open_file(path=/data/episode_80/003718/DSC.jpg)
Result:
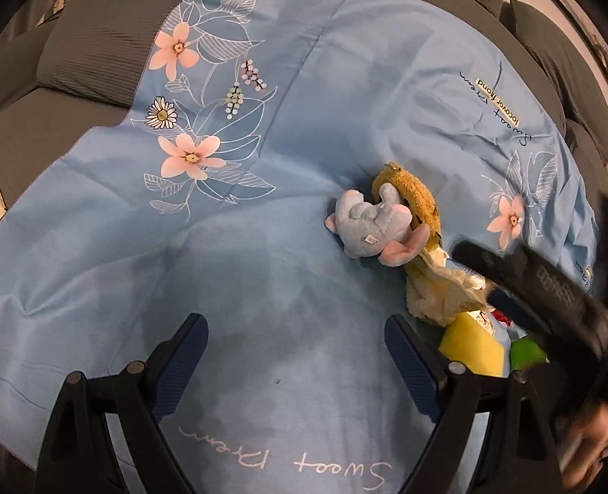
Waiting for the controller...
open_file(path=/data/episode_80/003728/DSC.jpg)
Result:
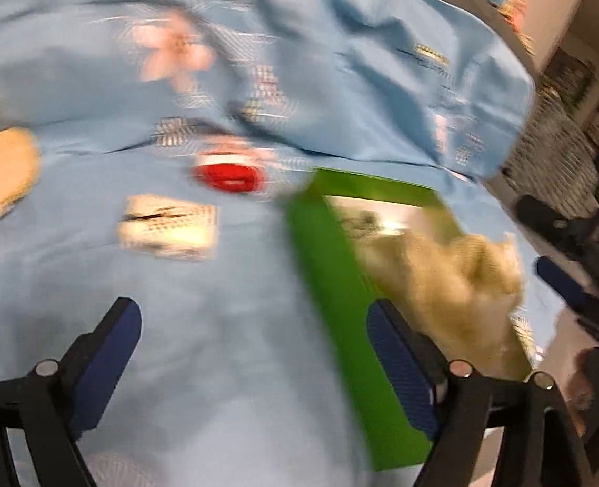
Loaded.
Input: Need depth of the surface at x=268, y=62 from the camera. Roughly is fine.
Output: The distance from the camera to the surface at x=268, y=62 is 34 cm.
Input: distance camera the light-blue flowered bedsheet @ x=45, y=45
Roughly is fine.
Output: The depth of the light-blue flowered bedsheet @ x=45, y=45 is 20 cm.
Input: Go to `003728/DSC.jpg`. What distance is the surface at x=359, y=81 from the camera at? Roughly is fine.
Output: From where the picture was taken, the surface at x=359, y=81 is about 48 cm away.
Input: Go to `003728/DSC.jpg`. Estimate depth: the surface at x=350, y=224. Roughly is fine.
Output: The picture puts the surface at x=350, y=224 at a depth of 34 cm.
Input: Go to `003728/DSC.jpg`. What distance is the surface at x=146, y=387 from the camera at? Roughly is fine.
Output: The depth at the surface at x=146, y=387 is 19 cm.
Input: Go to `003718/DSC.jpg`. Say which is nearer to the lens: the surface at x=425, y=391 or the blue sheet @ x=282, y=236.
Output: Of the surface at x=425, y=391 and the blue sheet @ x=282, y=236, nearest the camera position is the surface at x=425, y=391.
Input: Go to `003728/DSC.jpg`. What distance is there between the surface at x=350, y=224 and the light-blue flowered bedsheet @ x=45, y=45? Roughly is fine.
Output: The vector from the surface at x=350, y=224 to the light-blue flowered bedsheet @ x=45, y=45 has a length of 38 cm.
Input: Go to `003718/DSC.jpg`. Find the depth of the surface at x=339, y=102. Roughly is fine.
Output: In camera coordinates, the surface at x=339, y=102 has a depth of 28 cm.
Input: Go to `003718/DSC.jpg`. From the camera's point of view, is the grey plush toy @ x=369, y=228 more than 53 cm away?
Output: no
